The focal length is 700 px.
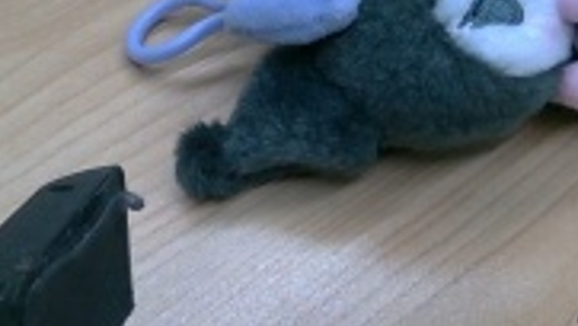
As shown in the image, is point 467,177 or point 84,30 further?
point 84,30

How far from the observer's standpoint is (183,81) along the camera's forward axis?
0.18 metres

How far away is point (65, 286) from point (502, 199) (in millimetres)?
110

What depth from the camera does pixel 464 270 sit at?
0.15 metres

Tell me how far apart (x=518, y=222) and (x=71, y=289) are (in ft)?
0.35

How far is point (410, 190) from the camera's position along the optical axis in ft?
0.52

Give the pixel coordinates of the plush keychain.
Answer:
[490, 11]

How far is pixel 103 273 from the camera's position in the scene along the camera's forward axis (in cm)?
8.9

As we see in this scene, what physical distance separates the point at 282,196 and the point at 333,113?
0.081ft

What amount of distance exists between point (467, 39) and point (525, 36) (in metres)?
0.01

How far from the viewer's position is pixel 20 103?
0.17 metres

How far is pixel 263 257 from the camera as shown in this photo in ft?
0.49

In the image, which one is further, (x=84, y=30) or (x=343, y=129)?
(x=84, y=30)

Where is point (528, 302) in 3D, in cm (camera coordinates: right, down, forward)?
(4.9, 2.9, 14.2)

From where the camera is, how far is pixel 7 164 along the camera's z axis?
16.3cm

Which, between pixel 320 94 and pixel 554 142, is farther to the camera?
pixel 554 142

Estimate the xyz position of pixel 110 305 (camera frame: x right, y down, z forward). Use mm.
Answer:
(-24, 19, 92)

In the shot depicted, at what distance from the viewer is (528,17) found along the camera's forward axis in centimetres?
13.8
